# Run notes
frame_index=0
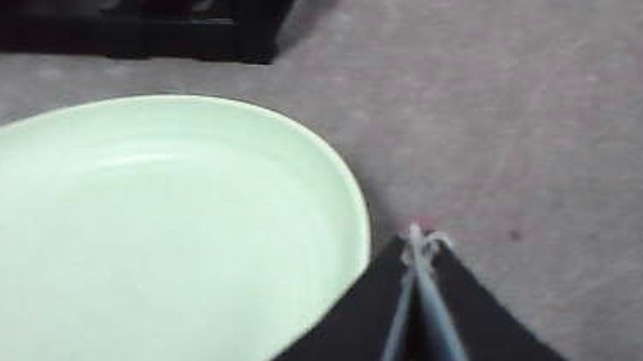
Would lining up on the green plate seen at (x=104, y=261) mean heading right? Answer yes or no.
no
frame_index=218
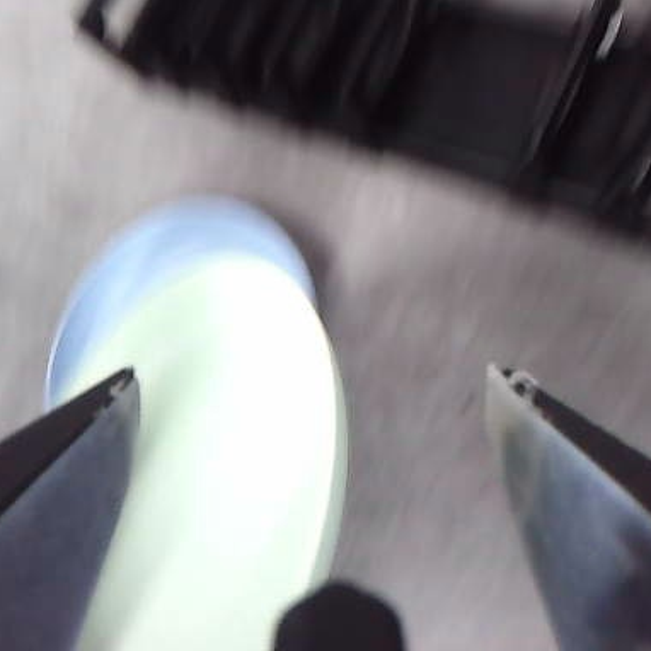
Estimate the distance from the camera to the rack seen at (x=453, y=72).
478 millimeters
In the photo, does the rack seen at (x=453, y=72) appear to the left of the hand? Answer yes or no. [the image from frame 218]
no
